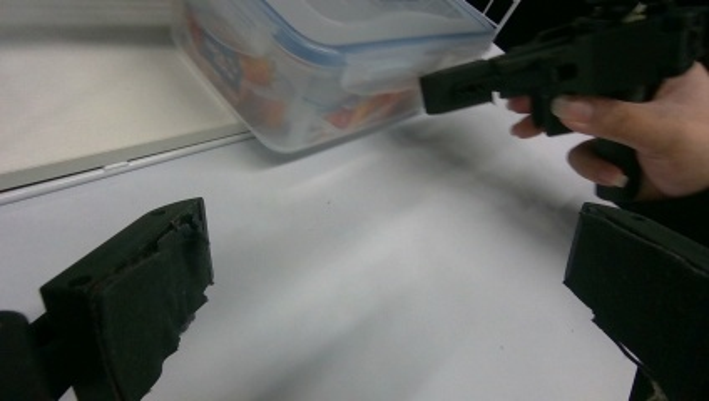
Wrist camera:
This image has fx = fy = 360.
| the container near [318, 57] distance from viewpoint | 15 centimetres |
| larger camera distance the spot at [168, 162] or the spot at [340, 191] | the spot at [340, 191] |
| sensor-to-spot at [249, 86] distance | 18 centimetres |
